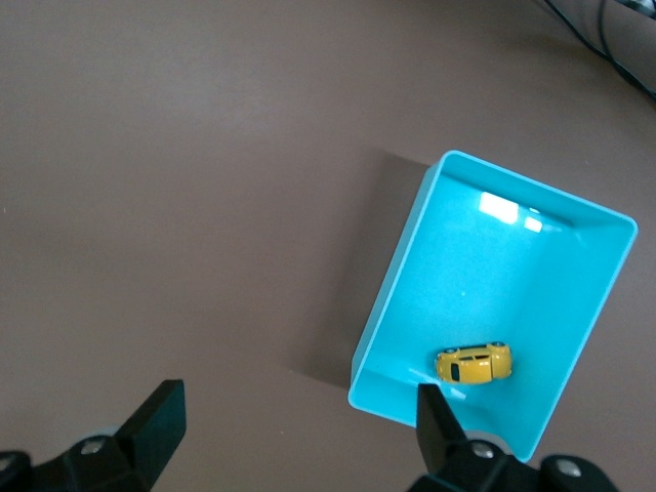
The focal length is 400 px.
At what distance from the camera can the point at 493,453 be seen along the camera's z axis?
102mm

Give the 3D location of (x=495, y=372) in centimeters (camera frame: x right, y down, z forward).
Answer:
(22.4, 16.9, 53.4)

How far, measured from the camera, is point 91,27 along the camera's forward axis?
1.676 ft

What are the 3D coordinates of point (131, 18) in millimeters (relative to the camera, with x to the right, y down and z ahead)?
(-258, -297, 510)

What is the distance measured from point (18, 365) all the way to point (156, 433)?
0.606 m

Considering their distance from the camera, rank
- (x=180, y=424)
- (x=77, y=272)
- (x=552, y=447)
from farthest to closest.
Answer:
1. (x=552, y=447)
2. (x=77, y=272)
3. (x=180, y=424)

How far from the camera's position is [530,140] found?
1.745ft

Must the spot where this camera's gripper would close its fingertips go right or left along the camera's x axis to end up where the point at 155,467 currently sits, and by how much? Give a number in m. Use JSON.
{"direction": "left", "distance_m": 0.045}

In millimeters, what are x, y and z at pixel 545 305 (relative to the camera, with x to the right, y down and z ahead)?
(288, 78, 526)

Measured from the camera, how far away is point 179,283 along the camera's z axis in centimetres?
55.5

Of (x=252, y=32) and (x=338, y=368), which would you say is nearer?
(x=252, y=32)

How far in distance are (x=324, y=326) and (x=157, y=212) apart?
0.918 feet

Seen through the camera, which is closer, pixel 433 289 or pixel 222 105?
pixel 222 105

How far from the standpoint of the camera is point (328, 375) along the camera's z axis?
57.3 centimetres

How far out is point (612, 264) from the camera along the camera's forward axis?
0.445 meters

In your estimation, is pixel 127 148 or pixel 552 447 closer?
pixel 127 148

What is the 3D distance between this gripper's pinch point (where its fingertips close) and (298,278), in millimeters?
392

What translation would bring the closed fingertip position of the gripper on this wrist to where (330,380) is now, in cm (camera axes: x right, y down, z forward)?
(1.1, 13.3, 41.0)

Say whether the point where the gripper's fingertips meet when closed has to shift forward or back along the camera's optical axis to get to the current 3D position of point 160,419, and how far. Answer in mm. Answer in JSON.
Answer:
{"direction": "back", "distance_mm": 35}

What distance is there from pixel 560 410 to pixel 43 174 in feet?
2.650

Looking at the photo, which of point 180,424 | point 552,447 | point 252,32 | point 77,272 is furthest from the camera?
point 552,447

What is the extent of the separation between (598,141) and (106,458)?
24.96 inches

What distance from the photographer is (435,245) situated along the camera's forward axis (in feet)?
1.806

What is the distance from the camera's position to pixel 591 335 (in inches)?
22.37

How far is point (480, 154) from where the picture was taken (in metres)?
0.534

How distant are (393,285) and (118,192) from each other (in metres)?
0.390

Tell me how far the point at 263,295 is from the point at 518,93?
43.9cm
